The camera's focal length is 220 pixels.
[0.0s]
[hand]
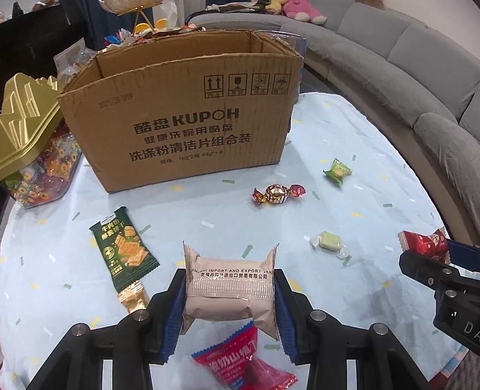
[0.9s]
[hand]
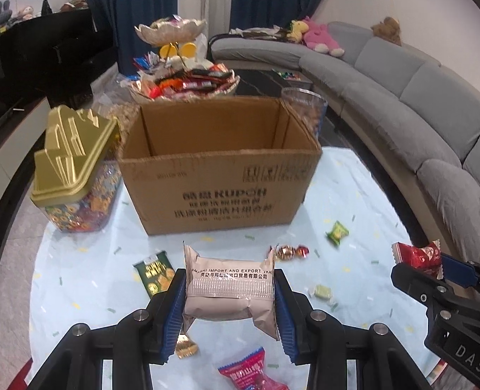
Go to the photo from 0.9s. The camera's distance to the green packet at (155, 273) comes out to 10.3 in.
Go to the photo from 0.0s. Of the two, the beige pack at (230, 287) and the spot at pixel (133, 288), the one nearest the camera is the beige pack at (230, 287).
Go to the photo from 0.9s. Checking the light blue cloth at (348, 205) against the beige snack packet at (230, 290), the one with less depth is the beige snack packet.
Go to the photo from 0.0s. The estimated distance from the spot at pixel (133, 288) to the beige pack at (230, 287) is 5.4 in.
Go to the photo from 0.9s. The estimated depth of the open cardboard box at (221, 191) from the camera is 10.2 in.
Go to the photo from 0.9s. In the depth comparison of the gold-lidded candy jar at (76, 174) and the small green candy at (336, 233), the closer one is the gold-lidded candy jar.
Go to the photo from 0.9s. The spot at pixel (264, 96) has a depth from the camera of 28.2 in.
